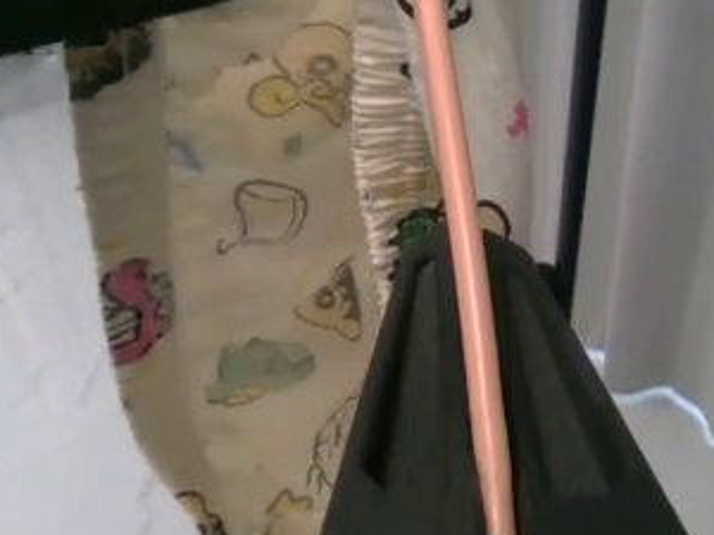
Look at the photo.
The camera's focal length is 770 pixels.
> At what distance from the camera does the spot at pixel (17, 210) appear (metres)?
About 2.374 metres from the camera.
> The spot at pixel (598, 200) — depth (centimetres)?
Depth: 144.7 centimetres.
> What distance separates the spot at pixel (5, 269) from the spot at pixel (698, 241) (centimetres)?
Estimated: 173.8 centimetres.
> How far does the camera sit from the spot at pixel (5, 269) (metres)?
About 2.113 metres.
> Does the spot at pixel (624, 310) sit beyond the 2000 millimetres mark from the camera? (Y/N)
N
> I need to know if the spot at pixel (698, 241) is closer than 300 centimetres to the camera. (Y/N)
Y
